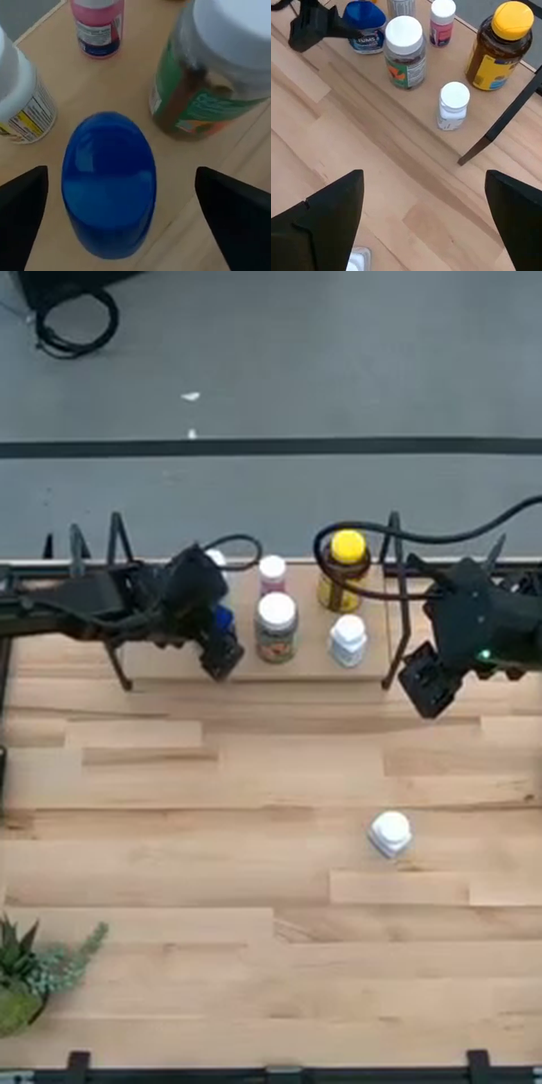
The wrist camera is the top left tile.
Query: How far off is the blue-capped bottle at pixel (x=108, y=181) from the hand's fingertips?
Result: 0.7 in
